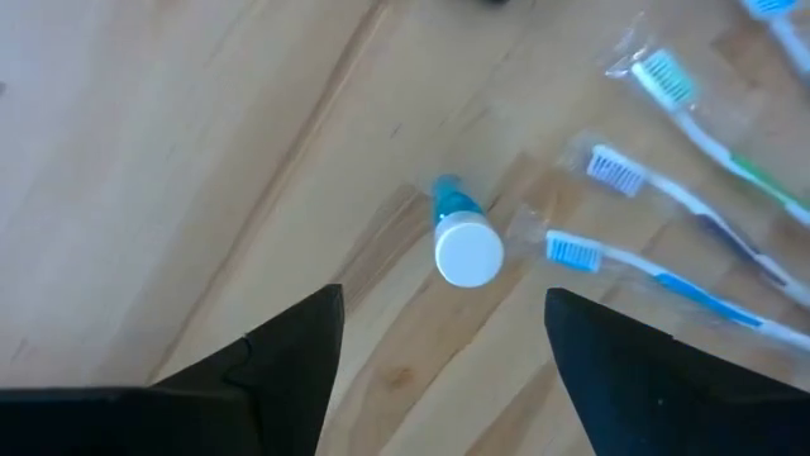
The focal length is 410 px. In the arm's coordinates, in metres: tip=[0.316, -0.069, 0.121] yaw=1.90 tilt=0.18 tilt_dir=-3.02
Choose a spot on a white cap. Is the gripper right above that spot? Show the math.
White cap: at (468, 250)
Spot straight below the gripper: (437, 277)
Gap right in the picture: about 0.011 m
Gap up in the picture: about 0.009 m
Picture right, in the arm's axes = (cos(yaw), sin(yaw)) = (cos(1.90), sin(1.90)) = (-0.323, 0.946)
Picture up, in the arm's axes = (-sin(yaw), cos(yaw)) = (-0.946, -0.323)
Move = gap right * picture right + gap up * picture up = 0.011 * (-0.323, 0.946) + 0.009 * (-0.946, -0.323) = (-0.012, 0.007) m
New position = tip + move = (0.316, -0.069) + (-0.012, 0.007) = (0.304, -0.062) m
Distance to move = sqrt((-0.012)^2 + 0.007^2) = 0.014 m
Lined up (within 0.02 m)? 0.014 < 0.02, so yes
